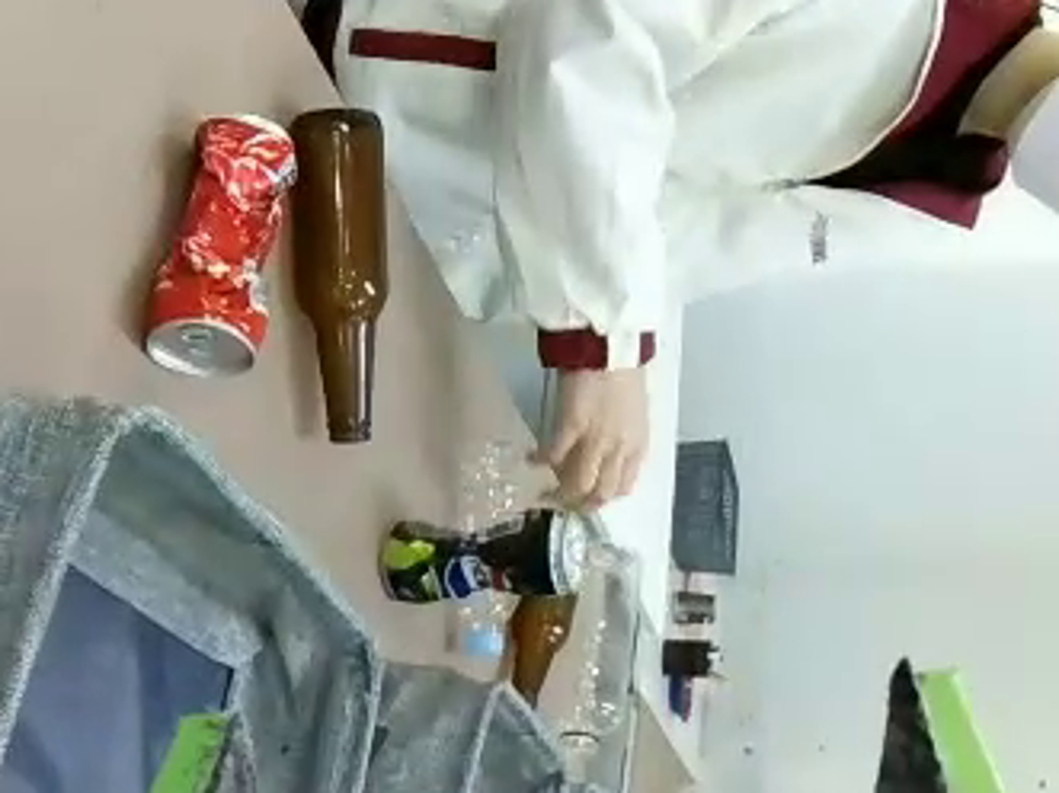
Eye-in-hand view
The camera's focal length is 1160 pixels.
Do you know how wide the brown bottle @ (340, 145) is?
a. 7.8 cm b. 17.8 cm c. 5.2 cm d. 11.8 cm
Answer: c. 5.2 cm
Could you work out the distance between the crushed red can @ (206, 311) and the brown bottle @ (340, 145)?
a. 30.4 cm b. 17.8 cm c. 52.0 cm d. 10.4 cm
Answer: b. 17.8 cm
